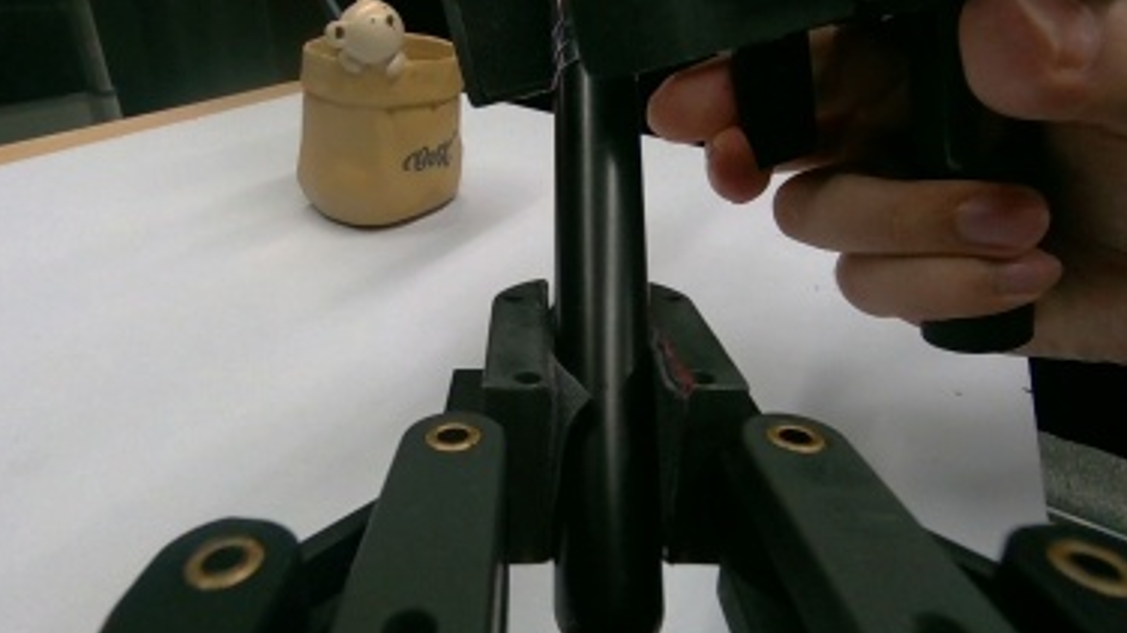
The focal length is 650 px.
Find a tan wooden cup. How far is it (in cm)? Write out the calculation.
Position in the image: (382, 148)
Endpoints: (304, 129), (457, 129)
Span in pixels = 457 − 304 = 153 px
Physical span ≈ 7.2 cm
Distance = focal length × physical span ÷ span in pixels = 650 × 7.2 ÷ 153 = 30.6 cm
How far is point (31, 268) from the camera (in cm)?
27.4
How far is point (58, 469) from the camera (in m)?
0.183
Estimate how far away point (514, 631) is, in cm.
15.2
